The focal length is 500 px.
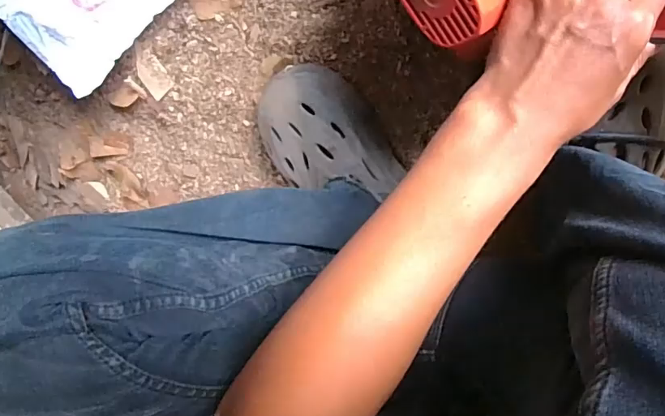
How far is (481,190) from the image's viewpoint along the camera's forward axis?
253 millimetres

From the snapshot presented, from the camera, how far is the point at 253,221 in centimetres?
37.6

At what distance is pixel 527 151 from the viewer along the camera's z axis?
25.4cm

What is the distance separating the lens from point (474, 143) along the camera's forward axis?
0.255m

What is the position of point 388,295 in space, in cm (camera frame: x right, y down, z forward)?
(2.8, 4.5, 25.7)

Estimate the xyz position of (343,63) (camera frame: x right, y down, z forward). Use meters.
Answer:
(0.007, -0.134, 0.459)

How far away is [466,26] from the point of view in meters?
0.262

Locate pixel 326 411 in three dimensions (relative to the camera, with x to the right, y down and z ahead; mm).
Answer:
(-8, 109, 257)

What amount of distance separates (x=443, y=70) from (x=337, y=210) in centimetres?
15.4

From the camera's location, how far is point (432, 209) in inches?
10.13

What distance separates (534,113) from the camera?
0.811 ft

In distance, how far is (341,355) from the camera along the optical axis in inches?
10.07

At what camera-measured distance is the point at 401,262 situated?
0.258 meters
